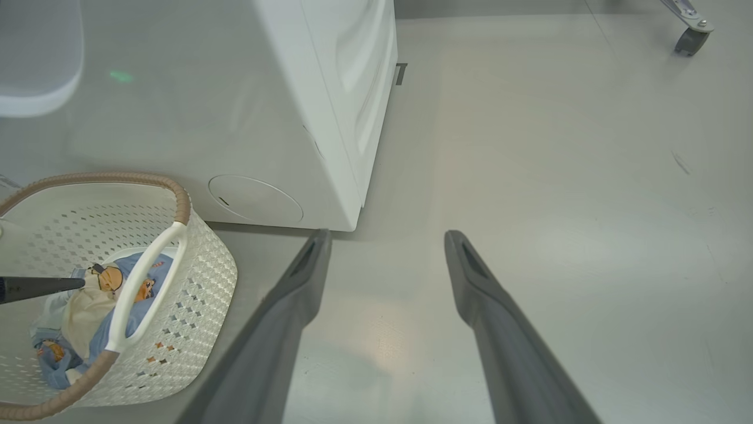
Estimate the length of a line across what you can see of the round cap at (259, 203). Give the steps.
True size ≈ 10.8 cm
Edges: (208, 189), (303, 215)
Apparent size = √((303 − 208)² + (215 − 189)²) = 98 px
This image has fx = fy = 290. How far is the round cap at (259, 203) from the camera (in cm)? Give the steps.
Depth = focal length × true size ÷ apparent size = 290 × 10.8 ÷ 98 = 32.0 cm
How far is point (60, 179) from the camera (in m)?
0.318
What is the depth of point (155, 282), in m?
0.348
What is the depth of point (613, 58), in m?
0.541
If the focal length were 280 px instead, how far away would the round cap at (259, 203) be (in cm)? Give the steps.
Depth = focal length × true size ÷ apparent size = 280 × 10.8 ÷ 98 = 30.9 cm
